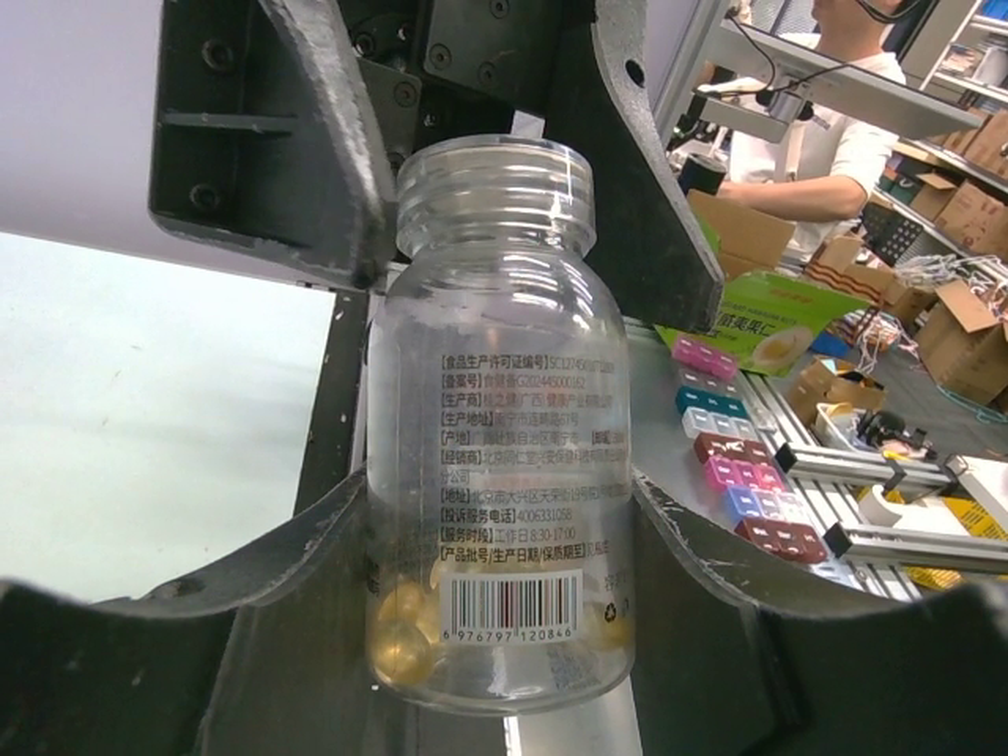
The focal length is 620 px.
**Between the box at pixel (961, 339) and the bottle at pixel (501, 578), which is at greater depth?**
The box.

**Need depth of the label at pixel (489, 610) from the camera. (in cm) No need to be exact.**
10 centimeters.

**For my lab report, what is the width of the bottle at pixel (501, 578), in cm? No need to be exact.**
5 centimeters.

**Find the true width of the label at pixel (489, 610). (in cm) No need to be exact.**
1 centimeter.

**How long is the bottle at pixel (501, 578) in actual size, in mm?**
98 millimeters.

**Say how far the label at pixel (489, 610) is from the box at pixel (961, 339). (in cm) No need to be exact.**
420 centimeters.

